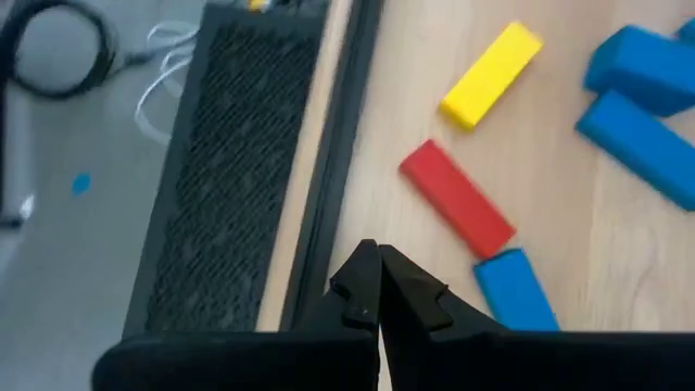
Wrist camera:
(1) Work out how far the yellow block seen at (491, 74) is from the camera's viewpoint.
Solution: About 21.8cm
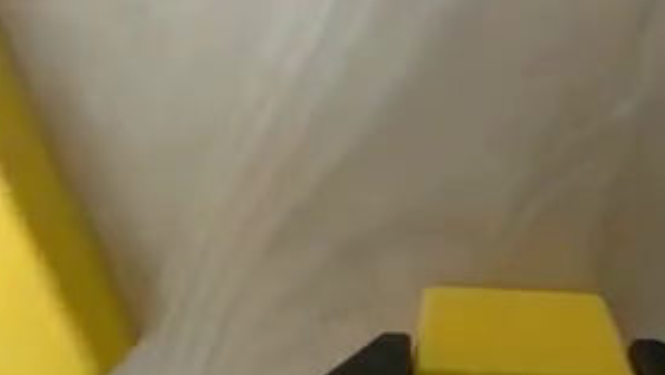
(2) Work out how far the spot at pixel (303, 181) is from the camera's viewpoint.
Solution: About 12.7cm
